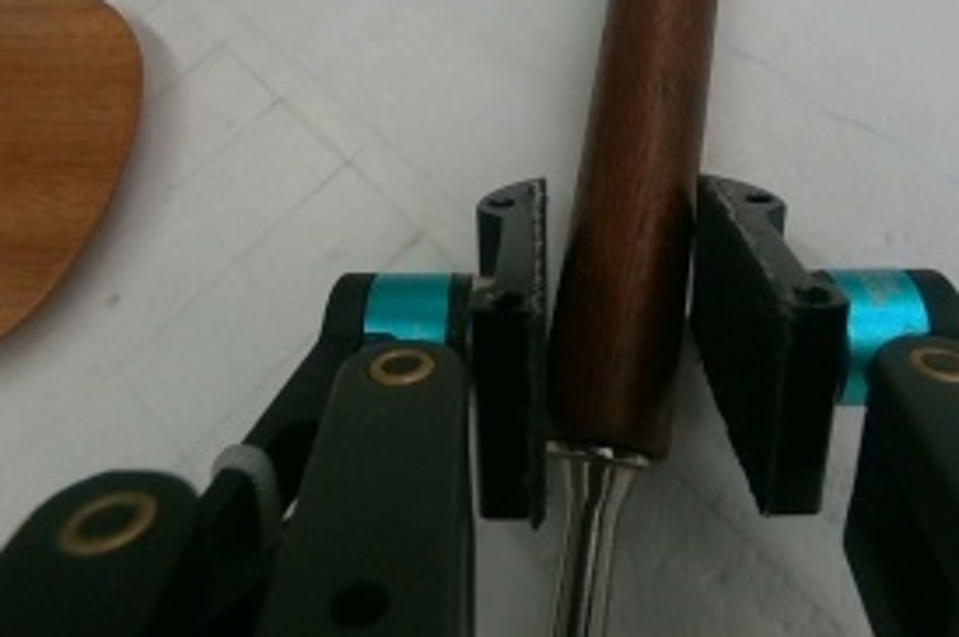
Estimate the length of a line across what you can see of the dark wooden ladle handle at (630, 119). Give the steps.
True span ~ 1.4 cm
Edges: (589, 115), (700, 128)
Apparent span = sqrt((700 - 589)**2 + (128 - 115)**2) = 112 px
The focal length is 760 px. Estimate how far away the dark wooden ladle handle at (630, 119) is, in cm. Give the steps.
Distance = focal length * true span / apparent span = 760 * 1.4 / 112 = 9.5 cm
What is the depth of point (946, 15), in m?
0.12
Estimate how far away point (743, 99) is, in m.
0.12
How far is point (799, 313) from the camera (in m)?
0.07
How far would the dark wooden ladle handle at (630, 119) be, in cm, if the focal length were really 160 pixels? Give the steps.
Distance = focal length * true span / apparent span = 160 * 1.4 / 112 = 2.0 cm
